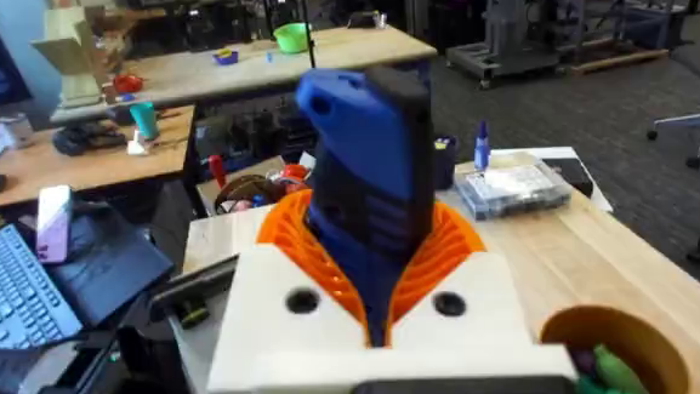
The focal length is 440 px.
[request] Which has more distance from the camera: the spot at pixel <587, 298> or the spot at pixel <262, 83>?
[reply] spot at pixel <262, 83>
[request] how about the spot at pixel <559, 91>, is it farther than 2 m from the camera
Yes or no?
[reply] yes
[request] What's the depth of the spot at pixel <141, 332> in this frame? (in m) A rough figure will do. Number only.
[reply] 0.32
[request] What's the depth to the spot at pixel <200, 255>? (in m) A rough figure will do. Number only.
[reply] 0.82
[request] I need to know if the spot at pixel <447, 12> is closer than 3 m to the camera. Yes or no?
[reply] no
